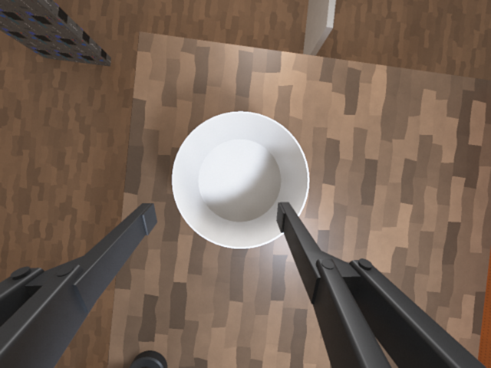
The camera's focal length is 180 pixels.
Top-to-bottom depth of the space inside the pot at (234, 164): 153 mm
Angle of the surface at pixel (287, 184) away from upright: 4 deg
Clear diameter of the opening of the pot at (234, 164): 227 mm
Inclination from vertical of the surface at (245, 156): 90 deg
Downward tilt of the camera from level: 87 deg
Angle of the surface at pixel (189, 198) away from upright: 3 deg
